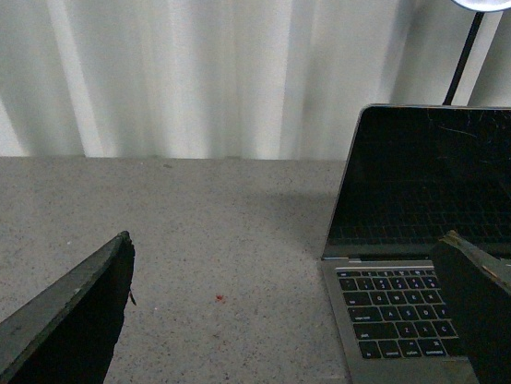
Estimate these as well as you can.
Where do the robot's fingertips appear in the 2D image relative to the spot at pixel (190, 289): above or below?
Above
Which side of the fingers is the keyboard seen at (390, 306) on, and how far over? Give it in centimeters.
Right by 13.5 cm
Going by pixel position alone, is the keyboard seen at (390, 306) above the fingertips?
No
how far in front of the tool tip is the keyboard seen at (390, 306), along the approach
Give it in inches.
7.0 in
